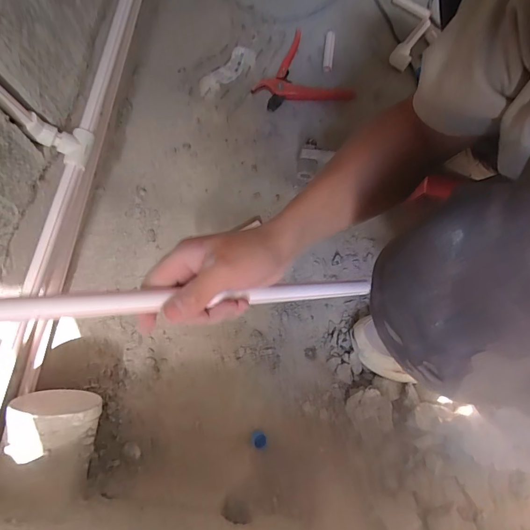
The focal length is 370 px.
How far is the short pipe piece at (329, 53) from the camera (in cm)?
78.2
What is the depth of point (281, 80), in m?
0.77
